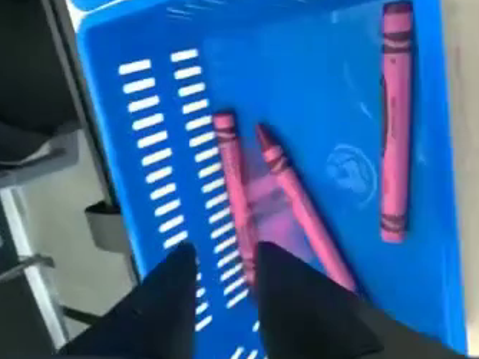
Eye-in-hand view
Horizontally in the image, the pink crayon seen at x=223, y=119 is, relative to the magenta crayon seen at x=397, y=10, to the left.
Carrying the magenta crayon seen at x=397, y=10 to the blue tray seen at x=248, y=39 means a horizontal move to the left in the frame.
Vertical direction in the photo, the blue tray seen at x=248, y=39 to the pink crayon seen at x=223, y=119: down.
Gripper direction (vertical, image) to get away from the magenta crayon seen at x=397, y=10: down.
